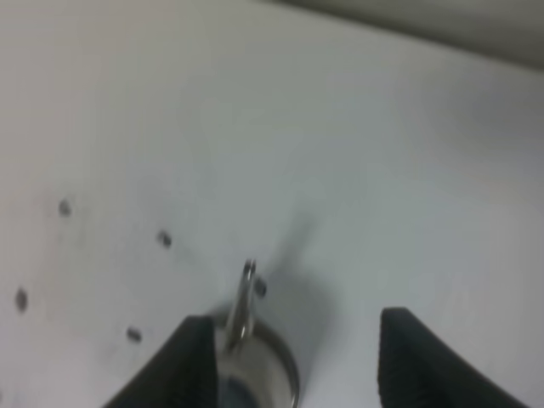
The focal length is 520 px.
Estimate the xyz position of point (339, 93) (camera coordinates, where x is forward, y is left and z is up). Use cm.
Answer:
(37.3, -4.7, 8.0)

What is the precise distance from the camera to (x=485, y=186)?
0.358m

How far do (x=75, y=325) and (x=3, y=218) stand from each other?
9.5 centimetres

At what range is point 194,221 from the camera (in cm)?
37.0

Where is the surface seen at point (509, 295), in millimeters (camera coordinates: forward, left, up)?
(350, -157, -60)

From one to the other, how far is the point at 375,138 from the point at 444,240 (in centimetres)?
8.5

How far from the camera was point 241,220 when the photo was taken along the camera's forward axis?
368mm

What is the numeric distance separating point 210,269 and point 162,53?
16.4 centimetres

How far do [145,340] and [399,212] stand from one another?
0.198 metres

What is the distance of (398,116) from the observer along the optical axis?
1.207 ft

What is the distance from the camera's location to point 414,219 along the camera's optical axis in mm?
359

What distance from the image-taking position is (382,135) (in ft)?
1.204

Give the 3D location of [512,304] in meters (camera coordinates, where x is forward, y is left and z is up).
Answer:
(0.349, -0.159, -0.066)

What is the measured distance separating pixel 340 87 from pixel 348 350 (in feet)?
0.605

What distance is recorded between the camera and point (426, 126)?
36.6 centimetres

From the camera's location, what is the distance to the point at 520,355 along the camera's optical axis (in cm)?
34.6

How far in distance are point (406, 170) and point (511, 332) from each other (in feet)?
0.419

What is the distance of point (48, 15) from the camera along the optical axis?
40.0cm
